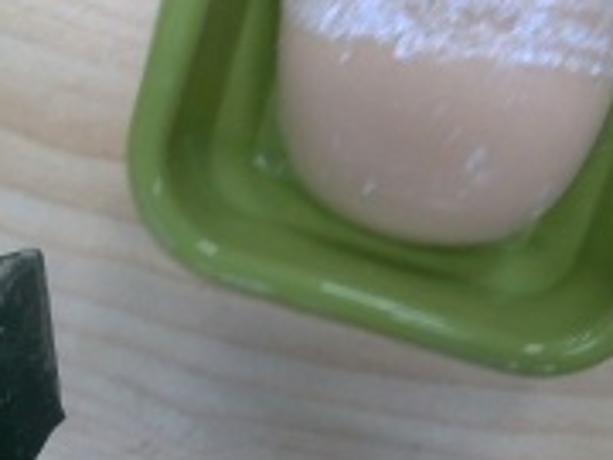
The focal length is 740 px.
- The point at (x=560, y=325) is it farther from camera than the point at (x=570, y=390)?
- no
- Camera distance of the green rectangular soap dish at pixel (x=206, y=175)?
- The camera is 0.14 m from the green rectangular soap dish at pixel (x=206, y=175).
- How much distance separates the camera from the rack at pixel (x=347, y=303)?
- I can't find the rack in this picture.
